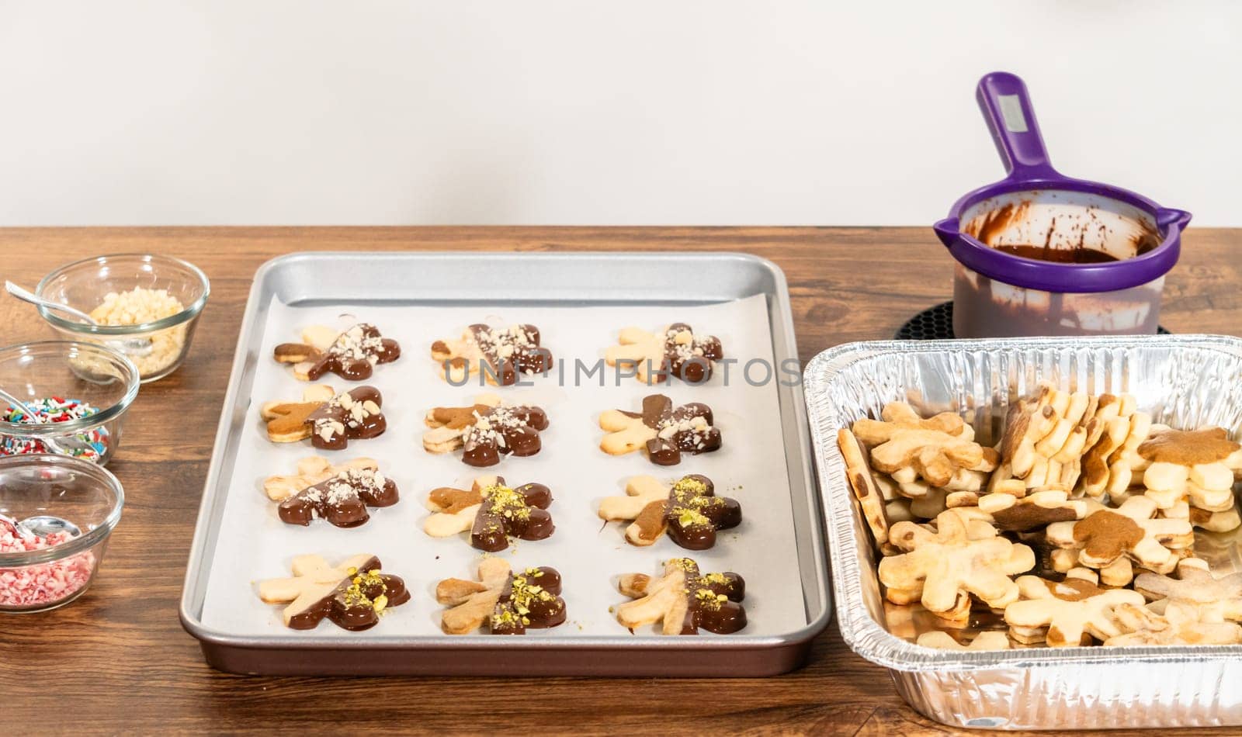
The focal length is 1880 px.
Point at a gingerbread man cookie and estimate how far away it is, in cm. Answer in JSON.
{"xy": [953, 565], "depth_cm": 98.6}
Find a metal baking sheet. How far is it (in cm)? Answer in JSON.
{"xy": [425, 561], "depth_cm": 106.2}
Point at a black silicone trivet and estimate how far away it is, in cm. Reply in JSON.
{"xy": [938, 324], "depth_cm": 124.1}
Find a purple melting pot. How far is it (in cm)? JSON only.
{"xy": [1052, 241], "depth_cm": 118.5}
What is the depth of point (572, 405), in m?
1.187
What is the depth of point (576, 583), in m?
1.044
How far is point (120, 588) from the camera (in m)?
1.043
